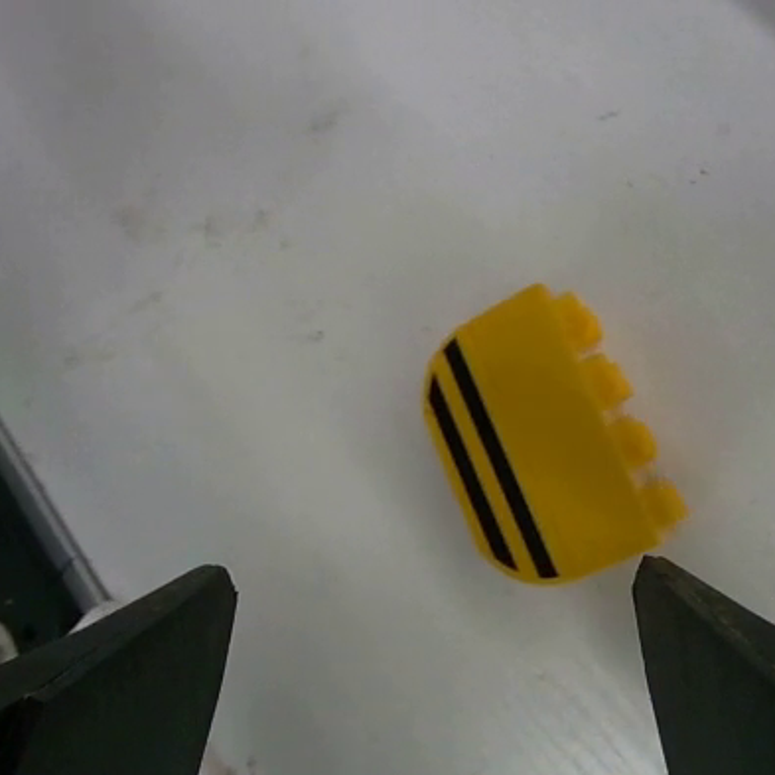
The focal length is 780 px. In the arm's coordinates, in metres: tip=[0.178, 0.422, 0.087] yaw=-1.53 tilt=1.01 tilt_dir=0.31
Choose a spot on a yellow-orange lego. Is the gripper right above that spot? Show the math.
Yellow-orange lego: at (559, 488)
Where the gripper would land: (484, 574)
Error right in the image ≈ 0.018 m
Error up in the image ≈ 0.018 m
Image right, in the arm's axes = (cos(yaw), sin(yaw)) = (cos(-1.53), sin(-1.53)) = (0.041, -0.999)
Image up, in the arm's axes = (-sin(yaw), cos(yaw)) = (0.999, 0.041)
Move = error right * image right + error up * image up = 0.018 * (0.041, -0.999) + 0.018 * (0.999, 0.041) = (0.019, -0.017) m
Target = tip + move = (0.178, 0.422) + (0.019, -0.017) = (0.197, 0.405) m
Distance to move = sqrt(0.019^2 + (-0.017)^2) = 0.025 m
Lined up (within 0.02 m)? 0.025 >= 0.02, so no
